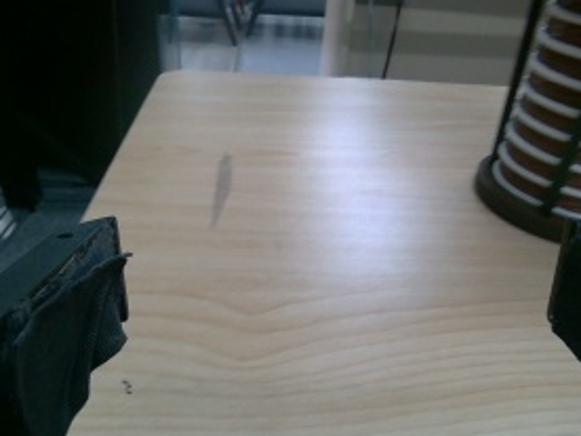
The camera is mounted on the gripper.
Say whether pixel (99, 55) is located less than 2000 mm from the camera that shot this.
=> yep
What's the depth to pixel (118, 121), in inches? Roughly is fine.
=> roughly 53 in
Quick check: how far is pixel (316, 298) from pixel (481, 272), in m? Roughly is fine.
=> roughly 0.09 m
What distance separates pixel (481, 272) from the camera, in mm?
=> roughly 237 mm
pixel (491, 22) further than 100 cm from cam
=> yep
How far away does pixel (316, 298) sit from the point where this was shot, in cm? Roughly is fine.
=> roughly 21 cm
